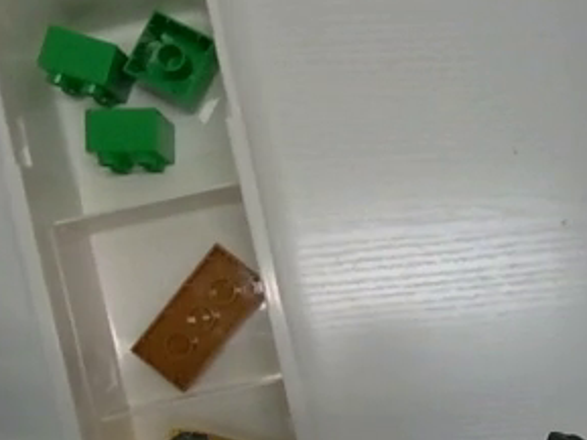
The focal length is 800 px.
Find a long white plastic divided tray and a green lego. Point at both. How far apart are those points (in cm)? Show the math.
Long white plastic divided tray: pixel (112, 242), depth ≈ 37.6 cm
Green lego: pixel (80, 63), depth ≈ 34.4 cm
Difference across the image ≈ 7.4 cm
Depth difference = 37.6 − 34.4 = 3.2 cm
Distance = √(difference across the image² + depth difference²) = √(7.4² + 3.2²) = 8.1 cm
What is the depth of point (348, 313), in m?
0.39
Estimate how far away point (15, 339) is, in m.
0.38
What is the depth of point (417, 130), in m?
0.38
